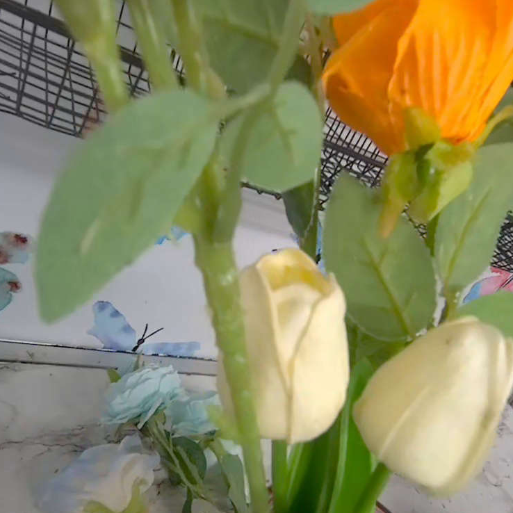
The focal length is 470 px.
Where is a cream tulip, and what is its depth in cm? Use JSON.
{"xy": [432, 402], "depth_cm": 11.1}
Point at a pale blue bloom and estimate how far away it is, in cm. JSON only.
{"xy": [149, 388], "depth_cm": 38.4}
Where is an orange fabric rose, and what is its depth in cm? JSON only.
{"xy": [436, 46], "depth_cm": 13.1}
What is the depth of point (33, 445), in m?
0.38
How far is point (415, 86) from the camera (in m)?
0.14
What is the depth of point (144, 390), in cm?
38.2
